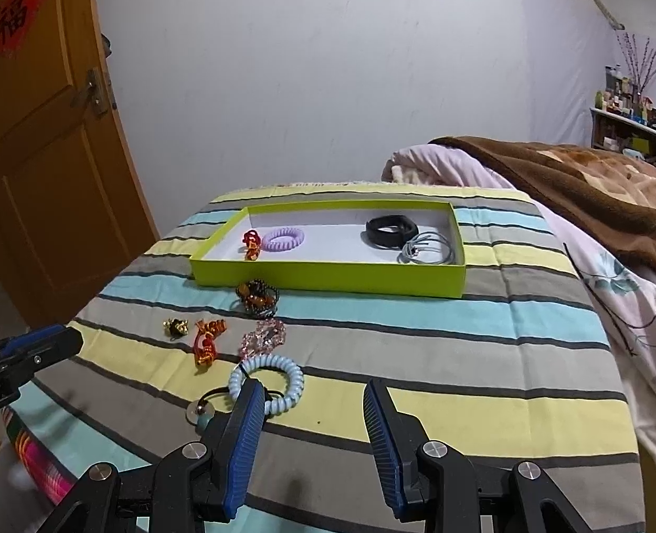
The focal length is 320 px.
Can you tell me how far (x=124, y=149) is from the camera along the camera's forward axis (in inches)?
35.21

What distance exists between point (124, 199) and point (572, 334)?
1.25m

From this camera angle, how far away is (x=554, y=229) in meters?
0.44

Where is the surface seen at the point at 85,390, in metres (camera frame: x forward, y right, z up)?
(0.219, -0.224, -0.107)

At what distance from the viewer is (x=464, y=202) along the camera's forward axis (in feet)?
1.46

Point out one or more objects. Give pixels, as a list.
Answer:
- blue coil (267, 383)

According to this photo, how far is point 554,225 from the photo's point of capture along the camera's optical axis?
17.56 inches

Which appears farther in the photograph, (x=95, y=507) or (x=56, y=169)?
(x=56, y=169)

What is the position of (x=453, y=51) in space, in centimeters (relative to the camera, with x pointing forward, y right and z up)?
(124.7, 62.3, 108.2)

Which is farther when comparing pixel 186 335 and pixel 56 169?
pixel 56 169

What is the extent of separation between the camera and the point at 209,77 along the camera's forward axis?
1.14 metres

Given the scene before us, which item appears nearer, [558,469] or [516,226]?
[558,469]

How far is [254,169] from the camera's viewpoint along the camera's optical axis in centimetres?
139.0

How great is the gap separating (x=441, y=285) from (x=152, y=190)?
145.2 cm

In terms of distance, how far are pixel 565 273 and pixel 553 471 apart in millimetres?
226

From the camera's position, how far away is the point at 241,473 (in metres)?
0.07

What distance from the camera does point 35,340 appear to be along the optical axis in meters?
0.13

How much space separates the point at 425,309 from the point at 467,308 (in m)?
0.04
